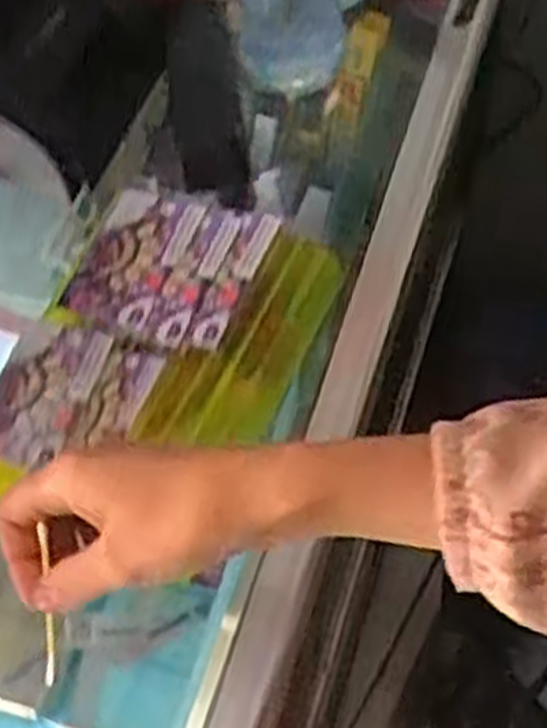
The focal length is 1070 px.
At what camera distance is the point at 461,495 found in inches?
15.89

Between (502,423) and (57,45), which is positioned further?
(57,45)

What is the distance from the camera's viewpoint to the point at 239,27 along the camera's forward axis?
0.71 metres

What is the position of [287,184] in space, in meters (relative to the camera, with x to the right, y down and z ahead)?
(0.010, -0.124, 0.761)

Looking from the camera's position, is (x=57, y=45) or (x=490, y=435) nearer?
(x=490, y=435)

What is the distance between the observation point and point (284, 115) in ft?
2.54

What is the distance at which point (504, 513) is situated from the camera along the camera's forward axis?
40.0 cm

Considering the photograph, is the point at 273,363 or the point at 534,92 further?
the point at 534,92

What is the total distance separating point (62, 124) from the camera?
24.95 inches

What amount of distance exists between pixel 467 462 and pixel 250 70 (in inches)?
15.00

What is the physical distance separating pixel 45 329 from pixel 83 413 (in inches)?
2.36

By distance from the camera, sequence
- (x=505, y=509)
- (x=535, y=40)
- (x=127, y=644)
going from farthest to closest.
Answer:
(x=535, y=40) → (x=127, y=644) → (x=505, y=509)

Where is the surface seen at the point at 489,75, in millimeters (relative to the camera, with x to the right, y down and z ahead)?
(223, -296, 1121)

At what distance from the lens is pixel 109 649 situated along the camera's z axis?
0.64m

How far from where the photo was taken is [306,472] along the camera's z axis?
41.3 cm

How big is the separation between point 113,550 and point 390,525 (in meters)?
0.11

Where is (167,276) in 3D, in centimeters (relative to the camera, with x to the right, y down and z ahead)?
(-5.9, -4.8, 60.6)

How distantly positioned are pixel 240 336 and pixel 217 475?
183 mm

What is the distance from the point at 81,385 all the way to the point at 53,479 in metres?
0.14

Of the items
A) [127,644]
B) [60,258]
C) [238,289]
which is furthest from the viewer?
[60,258]

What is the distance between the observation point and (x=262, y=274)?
0.59 metres

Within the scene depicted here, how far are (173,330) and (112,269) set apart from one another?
0.06 m

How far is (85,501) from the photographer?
43.1 cm
